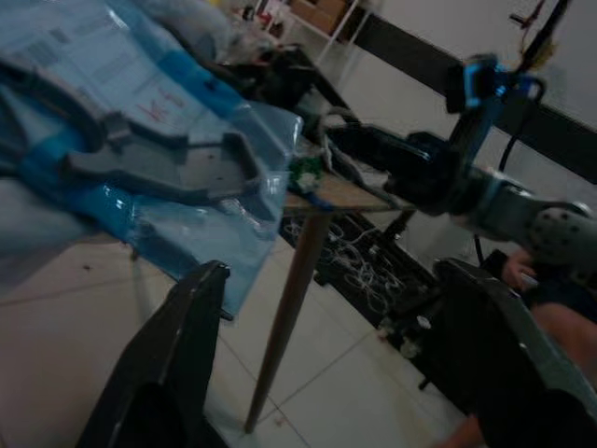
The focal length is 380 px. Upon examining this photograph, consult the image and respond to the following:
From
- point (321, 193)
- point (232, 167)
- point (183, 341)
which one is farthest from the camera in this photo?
point (321, 193)

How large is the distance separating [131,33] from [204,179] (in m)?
0.126

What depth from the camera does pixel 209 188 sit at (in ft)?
0.808

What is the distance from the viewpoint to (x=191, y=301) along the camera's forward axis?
8.2 centimetres

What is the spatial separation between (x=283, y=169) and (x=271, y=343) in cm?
53.4

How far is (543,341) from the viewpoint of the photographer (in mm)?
71

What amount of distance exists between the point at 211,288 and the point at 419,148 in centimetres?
23.2

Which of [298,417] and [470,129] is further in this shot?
[298,417]

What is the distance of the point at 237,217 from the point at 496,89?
23.5 cm

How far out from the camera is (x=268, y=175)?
31.2 cm

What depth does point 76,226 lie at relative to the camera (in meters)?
0.184

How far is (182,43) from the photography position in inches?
13.95

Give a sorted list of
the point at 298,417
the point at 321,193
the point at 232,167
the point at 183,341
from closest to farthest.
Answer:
1. the point at 183,341
2. the point at 232,167
3. the point at 321,193
4. the point at 298,417

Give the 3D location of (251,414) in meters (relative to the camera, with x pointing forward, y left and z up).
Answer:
(0.892, 0.123, -0.453)

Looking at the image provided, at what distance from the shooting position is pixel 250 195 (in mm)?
271

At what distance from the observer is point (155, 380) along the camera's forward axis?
0.065m

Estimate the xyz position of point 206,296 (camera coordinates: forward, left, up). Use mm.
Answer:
(89, 23, -17)

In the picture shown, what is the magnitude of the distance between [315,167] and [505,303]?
0.292m

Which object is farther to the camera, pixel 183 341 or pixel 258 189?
pixel 258 189

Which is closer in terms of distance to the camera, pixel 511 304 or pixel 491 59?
pixel 511 304

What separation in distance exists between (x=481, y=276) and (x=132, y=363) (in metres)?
0.078

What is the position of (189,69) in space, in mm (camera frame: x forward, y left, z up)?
(301, 90, 120)

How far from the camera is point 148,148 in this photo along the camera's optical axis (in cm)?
22.8
